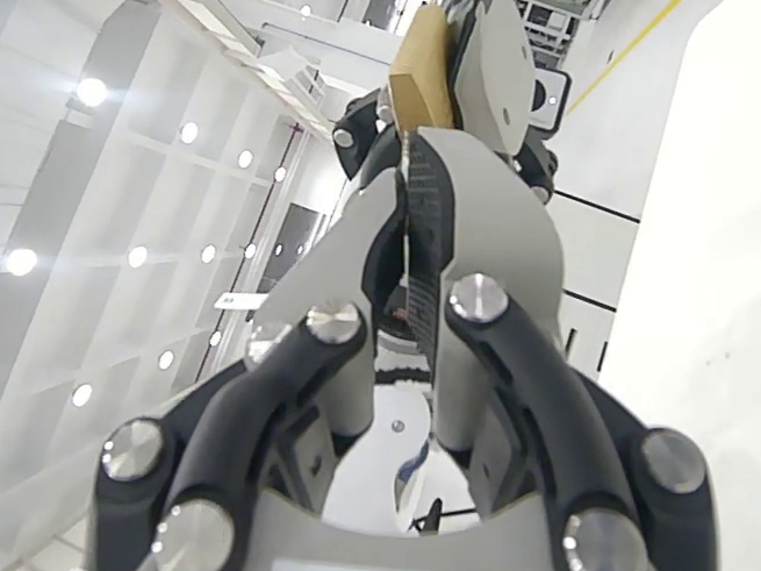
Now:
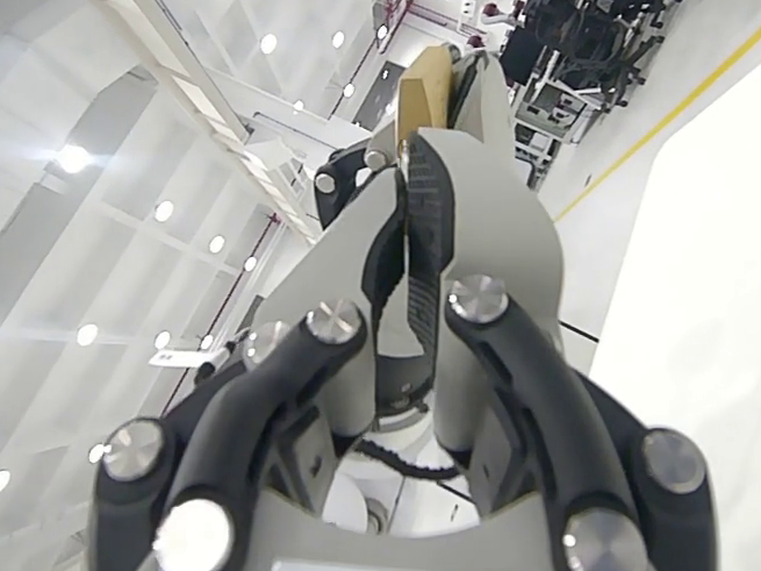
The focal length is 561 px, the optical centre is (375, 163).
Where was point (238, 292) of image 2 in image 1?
[273, 202]
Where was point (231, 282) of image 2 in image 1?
[265, 193]
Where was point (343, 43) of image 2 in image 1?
out of view
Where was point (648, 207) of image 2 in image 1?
[684, 91]
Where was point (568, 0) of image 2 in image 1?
out of view
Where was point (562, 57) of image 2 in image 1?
out of view
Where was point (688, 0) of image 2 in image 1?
out of view
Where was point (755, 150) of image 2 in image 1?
out of view
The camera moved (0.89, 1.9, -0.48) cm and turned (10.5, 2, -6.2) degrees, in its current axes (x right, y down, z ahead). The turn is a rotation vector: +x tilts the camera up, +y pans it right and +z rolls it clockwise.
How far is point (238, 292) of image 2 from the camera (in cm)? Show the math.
Match in image 1: (273, 202)
Lens distortion: small
Corrected for the turn = (273, 202) rotated by (-10.5, -2, 6.2) degrees = (240, 295)
Parallax in y = 295 - 292 = 3 px, too small to triangulate
Depth by eye ~ 728.4 cm
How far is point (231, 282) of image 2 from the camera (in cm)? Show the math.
Match in image 1: (265, 193)
Lens distortion: small
Corrected for the turn = (265, 193) rotated by (-10.5, -2, 6.2) degrees = (233, 285)
Parallax in y = 285 - 282 = 3 px, too small to triangulate
Depth by eye ~ 725.3 cm
